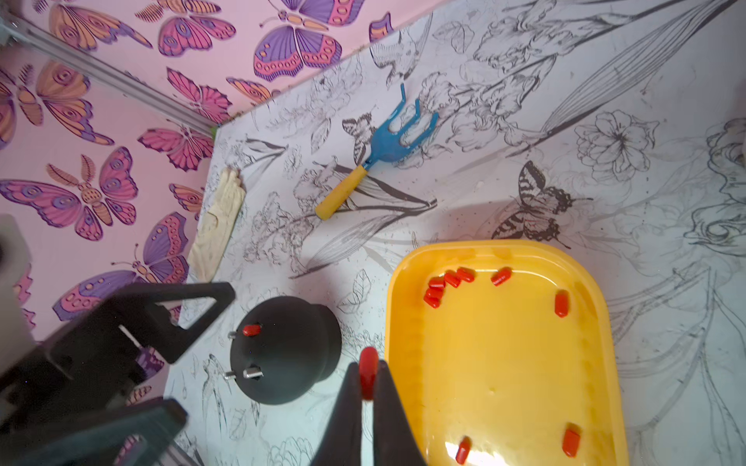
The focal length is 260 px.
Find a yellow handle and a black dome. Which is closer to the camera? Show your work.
Yellow handle: pixel (342, 193), depth ≈ 39.4 cm
Black dome: pixel (282, 351), depth ≈ 28.6 cm
Comparison: 28.6 < 39.4
Answer: black dome
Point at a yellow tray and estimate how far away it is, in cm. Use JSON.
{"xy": [504, 364], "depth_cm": 24.9}
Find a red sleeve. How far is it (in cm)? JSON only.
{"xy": [252, 330], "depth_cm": 28.8}
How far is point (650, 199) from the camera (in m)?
0.216
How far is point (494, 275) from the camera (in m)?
0.267
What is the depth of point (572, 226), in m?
0.242
